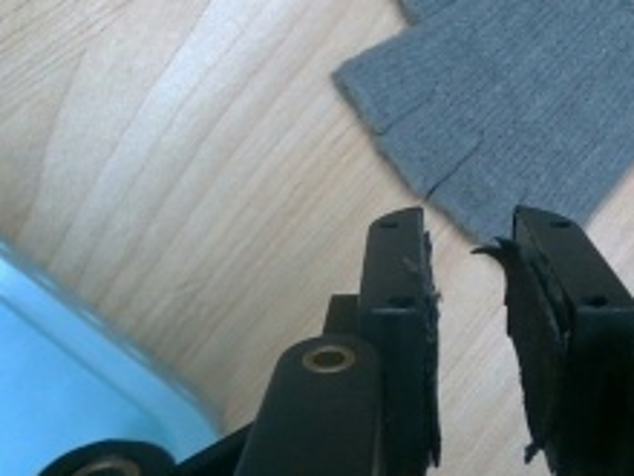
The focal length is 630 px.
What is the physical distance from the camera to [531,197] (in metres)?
0.194

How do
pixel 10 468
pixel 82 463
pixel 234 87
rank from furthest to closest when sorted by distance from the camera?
1. pixel 234 87
2. pixel 10 468
3. pixel 82 463

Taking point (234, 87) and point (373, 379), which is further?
point (234, 87)

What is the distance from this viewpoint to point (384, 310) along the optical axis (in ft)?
0.269

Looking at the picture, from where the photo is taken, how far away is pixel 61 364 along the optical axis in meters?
0.190

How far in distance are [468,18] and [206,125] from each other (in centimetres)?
9.1

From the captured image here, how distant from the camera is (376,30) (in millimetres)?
211

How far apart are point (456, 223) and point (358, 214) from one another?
0.104 ft

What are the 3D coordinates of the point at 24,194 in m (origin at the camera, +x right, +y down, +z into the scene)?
(-0.083, -0.012, 0.200)

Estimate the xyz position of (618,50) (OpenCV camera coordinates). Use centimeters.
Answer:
(10.1, -6.4, 20.0)

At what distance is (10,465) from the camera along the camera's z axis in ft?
0.607

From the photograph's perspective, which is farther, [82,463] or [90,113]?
[90,113]

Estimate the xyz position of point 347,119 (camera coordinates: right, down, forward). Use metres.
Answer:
(0.010, -0.038, 0.205)

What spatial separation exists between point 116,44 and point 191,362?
3.94 inches

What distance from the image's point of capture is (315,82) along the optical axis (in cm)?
20.8

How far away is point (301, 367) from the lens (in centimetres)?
7.6

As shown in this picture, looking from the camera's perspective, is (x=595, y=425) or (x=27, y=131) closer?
(x=595, y=425)

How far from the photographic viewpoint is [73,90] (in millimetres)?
206

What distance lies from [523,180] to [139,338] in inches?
4.97

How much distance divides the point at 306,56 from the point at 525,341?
5.56 inches

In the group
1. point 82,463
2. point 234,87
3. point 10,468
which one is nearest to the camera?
point 82,463

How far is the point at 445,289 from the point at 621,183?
73 millimetres

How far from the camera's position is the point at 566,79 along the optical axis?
7.82 inches
